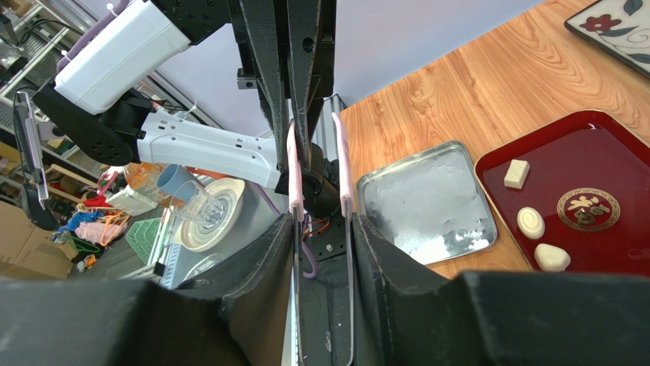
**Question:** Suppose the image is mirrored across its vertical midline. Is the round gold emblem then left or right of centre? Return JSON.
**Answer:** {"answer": "left"}

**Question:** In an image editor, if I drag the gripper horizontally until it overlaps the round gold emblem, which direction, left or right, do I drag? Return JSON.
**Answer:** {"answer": "right"}

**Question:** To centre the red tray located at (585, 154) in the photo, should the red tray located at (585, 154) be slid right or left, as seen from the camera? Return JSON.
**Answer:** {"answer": "left"}

